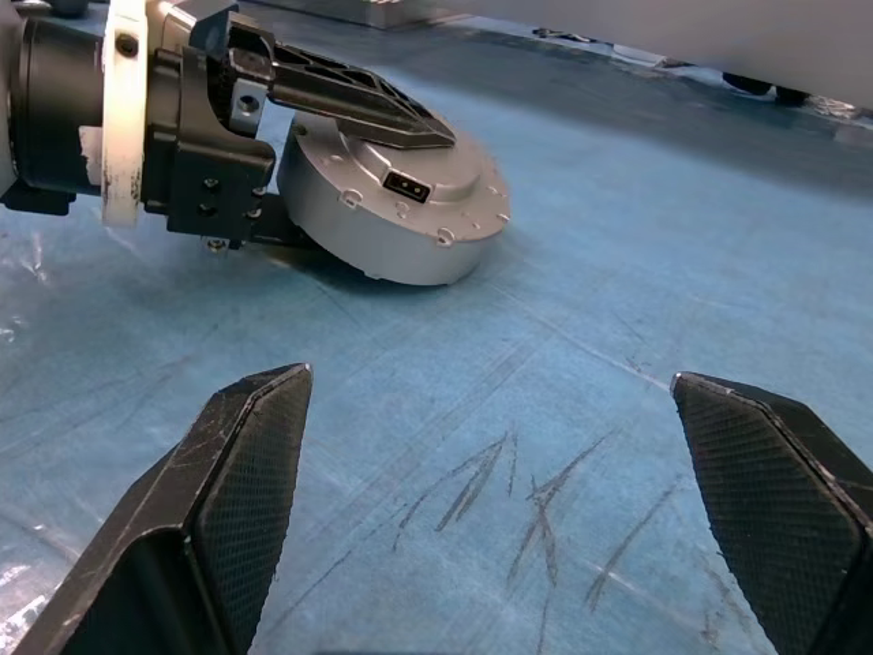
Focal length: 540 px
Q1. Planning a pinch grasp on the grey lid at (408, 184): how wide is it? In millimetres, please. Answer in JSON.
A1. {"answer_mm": 46}

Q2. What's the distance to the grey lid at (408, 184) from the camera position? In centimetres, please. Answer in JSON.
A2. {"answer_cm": 19.3}

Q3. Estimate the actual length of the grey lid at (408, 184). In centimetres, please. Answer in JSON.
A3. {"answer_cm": 8.9}

